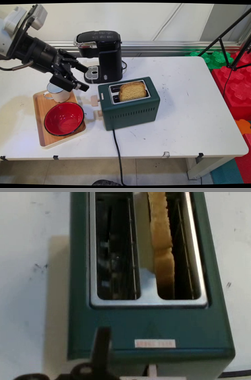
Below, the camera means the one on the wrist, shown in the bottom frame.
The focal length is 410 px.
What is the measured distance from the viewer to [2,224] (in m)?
0.523

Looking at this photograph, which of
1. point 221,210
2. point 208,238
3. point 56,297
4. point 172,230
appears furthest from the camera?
point 221,210

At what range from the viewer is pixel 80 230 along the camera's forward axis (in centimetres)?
34.4

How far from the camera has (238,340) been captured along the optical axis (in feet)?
1.567

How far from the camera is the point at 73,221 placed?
35.1 cm

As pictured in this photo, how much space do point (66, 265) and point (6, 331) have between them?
0.351ft

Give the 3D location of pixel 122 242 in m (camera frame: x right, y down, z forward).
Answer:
(-0.003, -0.046, 0.433)

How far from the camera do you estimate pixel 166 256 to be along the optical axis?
0.316 m

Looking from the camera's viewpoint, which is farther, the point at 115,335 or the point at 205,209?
the point at 205,209

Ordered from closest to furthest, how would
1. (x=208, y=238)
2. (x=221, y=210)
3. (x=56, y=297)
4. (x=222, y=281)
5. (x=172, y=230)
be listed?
(x=208, y=238)
(x=172, y=230)
(x=56, y=297)
(x=222, y=281)
(x=221, y=210)

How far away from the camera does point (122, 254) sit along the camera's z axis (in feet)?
1.400

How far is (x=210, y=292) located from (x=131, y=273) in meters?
0.073

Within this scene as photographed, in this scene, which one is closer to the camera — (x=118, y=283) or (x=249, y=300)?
(x=118, y=283)

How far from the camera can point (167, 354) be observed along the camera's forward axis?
0.972ft

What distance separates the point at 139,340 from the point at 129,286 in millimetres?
79

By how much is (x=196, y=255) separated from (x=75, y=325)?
11.7 cm

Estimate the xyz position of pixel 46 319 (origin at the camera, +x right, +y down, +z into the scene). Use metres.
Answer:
(-0.090, 0.038, 0.468)

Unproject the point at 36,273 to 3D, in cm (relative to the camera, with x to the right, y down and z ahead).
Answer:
(-10.7, -1.5, 49.4)

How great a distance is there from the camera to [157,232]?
300 millimetres

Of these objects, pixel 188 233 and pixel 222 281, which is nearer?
pixel 188 233

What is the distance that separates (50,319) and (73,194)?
0.535ft

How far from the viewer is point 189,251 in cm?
35.0

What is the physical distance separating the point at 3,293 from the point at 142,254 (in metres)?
0.213
